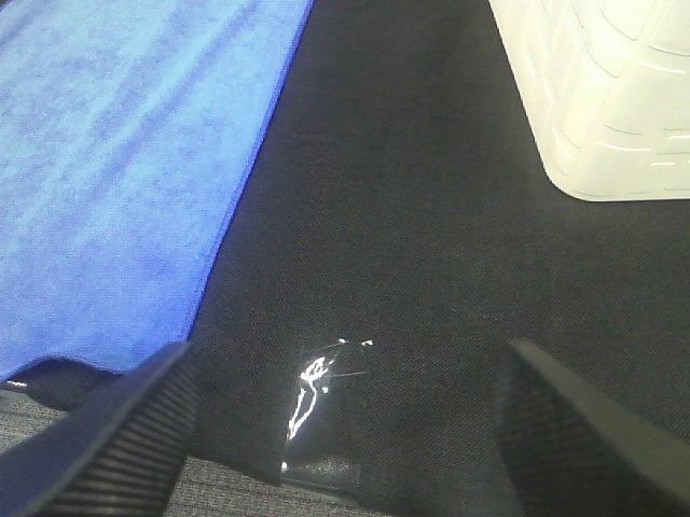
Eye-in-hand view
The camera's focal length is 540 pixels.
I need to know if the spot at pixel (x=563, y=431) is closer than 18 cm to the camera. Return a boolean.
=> True
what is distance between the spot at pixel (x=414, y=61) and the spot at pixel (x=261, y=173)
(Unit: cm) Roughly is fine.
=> Approximately 19 cm
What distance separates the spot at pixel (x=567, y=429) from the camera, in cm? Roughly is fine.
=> Approximately 9 cm
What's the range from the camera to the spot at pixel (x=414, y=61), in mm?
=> Approximately 515 mm
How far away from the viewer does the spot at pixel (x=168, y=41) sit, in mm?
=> Approximately 525 mm
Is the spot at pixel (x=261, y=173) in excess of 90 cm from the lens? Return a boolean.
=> False
